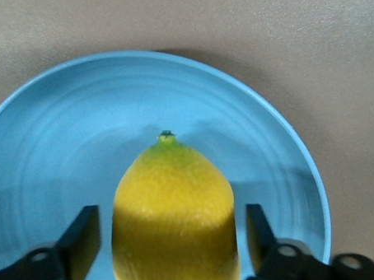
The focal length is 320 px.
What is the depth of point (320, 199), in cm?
15.6
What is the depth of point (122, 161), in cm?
18.8
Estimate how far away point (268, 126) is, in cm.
16.3
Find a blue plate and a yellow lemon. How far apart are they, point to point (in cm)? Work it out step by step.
Blue plate: at (52, 138), depth ≈ 18.5 cm
Yellow lemon: at (174, 187), depth ≈ 13.6 cm
Gap across the image ≈ 7.6 cm
Depth gap = 18.5 - 13.6 = 4.9 cm
Total distance = √(gap across the image² + depth gap²) = √(7.6² + 4.9²) = 9.0 cm
